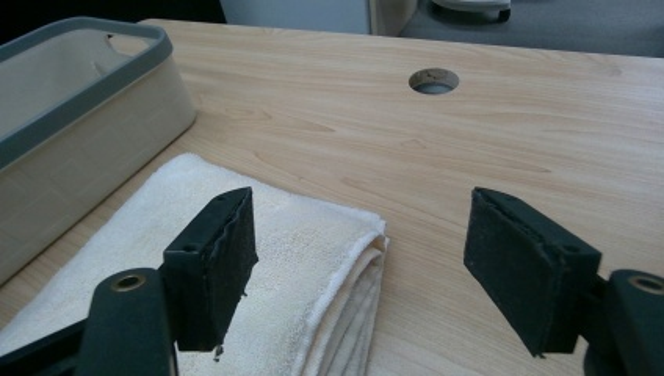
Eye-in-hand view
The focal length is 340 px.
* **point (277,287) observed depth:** 16.2 cm
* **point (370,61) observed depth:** 38.8 cm
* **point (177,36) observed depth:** 53.1 cm
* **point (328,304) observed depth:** 14.8 cm
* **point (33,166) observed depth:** 23.8 cm
